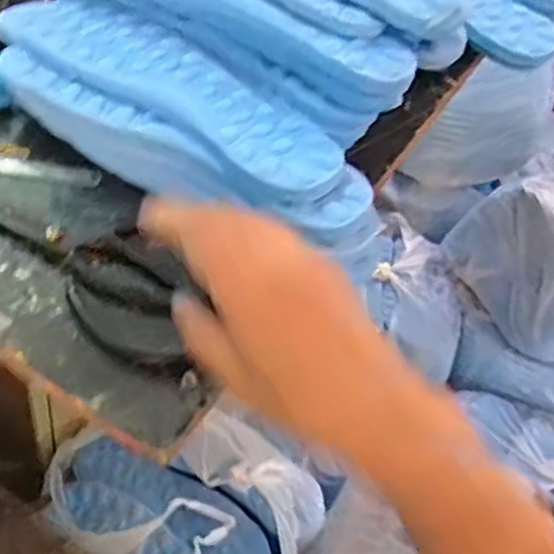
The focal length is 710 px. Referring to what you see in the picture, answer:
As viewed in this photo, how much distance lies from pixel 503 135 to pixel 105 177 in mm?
1034

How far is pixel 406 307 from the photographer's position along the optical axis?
1240 millimetres

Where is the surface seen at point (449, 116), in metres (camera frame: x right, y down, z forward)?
(0.282, -0.264, 1.311)

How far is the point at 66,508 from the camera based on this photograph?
684 millimetres

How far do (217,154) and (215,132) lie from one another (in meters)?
0.01

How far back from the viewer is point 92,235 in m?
0.42

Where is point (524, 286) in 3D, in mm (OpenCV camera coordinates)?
(372, 21, 1169)

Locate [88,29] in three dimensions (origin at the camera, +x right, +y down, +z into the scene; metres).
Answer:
(-0.125, -0.159, 0.471)

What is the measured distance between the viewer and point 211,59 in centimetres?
48.0

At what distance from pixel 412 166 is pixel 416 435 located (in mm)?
1142

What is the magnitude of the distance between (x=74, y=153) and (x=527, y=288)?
0.87 metres

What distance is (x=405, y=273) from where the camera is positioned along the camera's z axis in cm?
127.3

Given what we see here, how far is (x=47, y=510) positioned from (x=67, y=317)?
37.5 cm

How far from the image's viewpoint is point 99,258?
0.41 metres

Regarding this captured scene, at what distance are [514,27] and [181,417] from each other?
1.433 ft

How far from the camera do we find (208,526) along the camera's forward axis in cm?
73.5

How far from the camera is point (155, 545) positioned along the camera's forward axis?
69.9 centimetres

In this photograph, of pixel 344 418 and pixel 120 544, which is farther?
pixel 120 544

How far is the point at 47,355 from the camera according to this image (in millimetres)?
373
